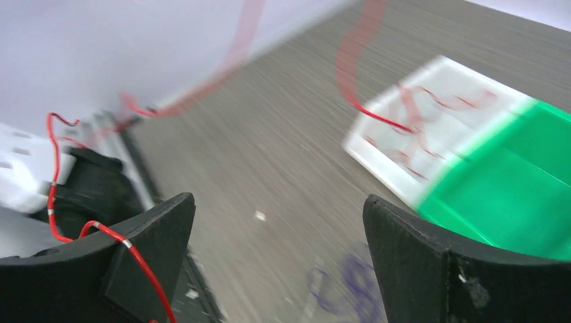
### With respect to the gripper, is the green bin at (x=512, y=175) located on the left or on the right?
Right.

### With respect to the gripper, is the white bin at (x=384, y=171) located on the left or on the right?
Right.

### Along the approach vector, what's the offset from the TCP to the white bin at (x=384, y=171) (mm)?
141 mm.

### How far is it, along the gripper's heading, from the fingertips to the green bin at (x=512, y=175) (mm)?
139 mm.

